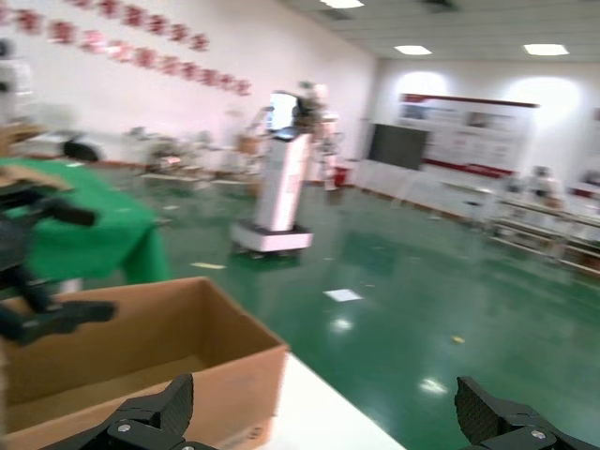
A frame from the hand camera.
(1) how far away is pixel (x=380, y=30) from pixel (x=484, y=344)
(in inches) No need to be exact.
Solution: My estimate is 215 inches.
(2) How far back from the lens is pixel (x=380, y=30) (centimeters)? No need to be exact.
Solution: 613 centimeters.
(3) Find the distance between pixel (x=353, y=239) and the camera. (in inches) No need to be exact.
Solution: It's about 175 inches away.
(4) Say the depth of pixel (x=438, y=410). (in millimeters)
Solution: About 1830 millimeters.
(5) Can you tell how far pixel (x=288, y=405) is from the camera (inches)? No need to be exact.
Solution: 25 inches from the camera.
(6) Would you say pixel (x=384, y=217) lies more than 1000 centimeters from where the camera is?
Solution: Nope.
